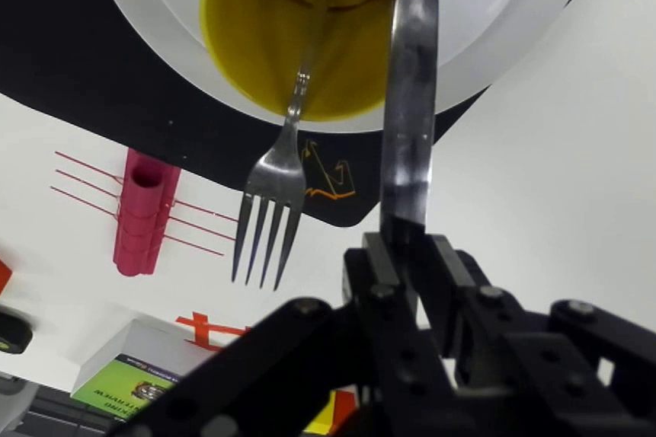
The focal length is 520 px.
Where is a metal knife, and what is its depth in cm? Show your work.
Location: (411, 100)
Endpoints: (385, 107), (434, 110)
Apparent size = √((434 - 385)² + (110 - 107)²) = 49 px
Real size ≈ 1.5 cm
Distance from the camera = focal length · real size / apparent size = 520 · 1.5 / 49 = 15.9 cm
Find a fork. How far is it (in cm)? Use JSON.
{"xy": [279, 175], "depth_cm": 21.9}
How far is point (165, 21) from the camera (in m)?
0.294
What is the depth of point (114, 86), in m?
0.366
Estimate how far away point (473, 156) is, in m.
0.371
